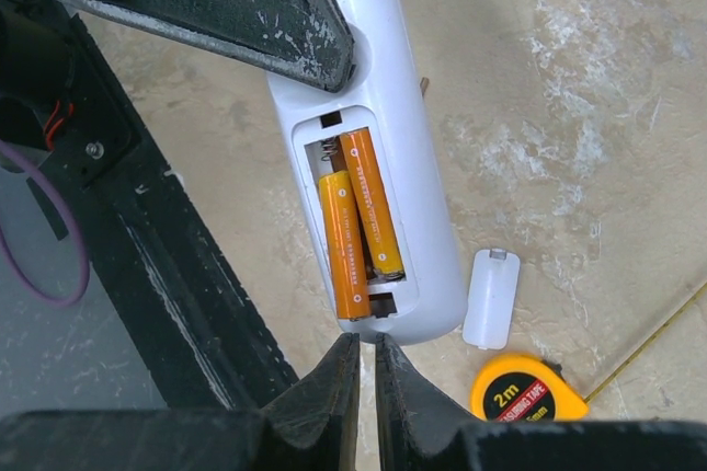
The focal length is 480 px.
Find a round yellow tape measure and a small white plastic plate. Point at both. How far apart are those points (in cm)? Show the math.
Round yellow tape measure: pixel (522, 391), depth: about 27.3 cm
Small white plastic plate: pixel (497, 264), depth: about 28.7 cm
Difference across the image: about 7.4 cm
Depth difference = 28.7 - 27.3 = 1.4 cm
Total distance = sqrt(difference across the image^2 + depth difference^2) = sqrt(7.4^2 + 1.4^2) = 7.5 cm
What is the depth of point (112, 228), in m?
0.385
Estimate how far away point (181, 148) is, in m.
0.363
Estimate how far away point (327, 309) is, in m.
0.329
